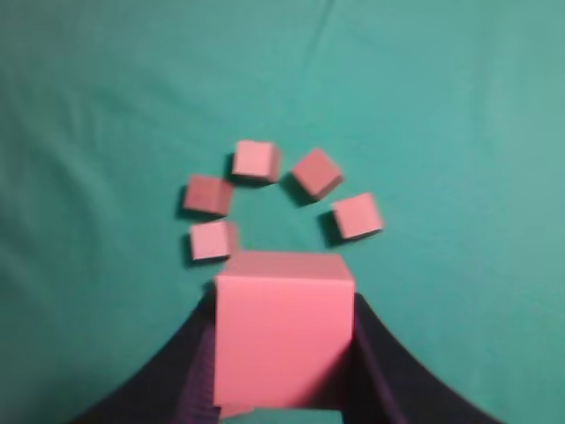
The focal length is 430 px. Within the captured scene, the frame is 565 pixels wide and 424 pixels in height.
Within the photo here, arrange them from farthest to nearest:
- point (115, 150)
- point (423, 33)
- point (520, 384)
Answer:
point (115, 150) > point (423, 33) > point (520, 384)

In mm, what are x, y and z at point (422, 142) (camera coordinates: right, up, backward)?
(117, 45, -370)

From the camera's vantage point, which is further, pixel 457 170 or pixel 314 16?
pixel 314 16

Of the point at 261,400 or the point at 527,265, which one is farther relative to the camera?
the point at 527,265

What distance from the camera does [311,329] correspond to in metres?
0.097

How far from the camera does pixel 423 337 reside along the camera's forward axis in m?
0.348

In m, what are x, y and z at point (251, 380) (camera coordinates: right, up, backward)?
(-0.008, -0.042, -0.099)

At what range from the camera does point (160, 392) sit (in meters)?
0.073

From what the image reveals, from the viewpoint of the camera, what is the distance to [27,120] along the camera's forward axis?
0.493 m

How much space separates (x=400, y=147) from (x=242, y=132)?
0.483 feet

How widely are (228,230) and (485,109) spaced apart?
240 mm

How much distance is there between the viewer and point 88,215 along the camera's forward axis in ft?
1.461

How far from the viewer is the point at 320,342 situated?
0.320ft

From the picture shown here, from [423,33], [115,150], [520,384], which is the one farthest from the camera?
[115,150]

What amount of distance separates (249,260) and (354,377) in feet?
0.128

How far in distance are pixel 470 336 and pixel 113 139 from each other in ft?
1.256

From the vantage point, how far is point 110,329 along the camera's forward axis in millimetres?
414

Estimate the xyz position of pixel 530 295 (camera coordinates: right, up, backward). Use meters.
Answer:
(0.188, -0.076, -0.335)

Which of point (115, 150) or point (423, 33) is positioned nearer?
point (423, 33)

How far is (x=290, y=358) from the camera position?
98 millimetres

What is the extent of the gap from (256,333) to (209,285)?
30.9 cm

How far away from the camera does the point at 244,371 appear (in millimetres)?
99

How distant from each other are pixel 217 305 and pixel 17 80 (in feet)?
1.744
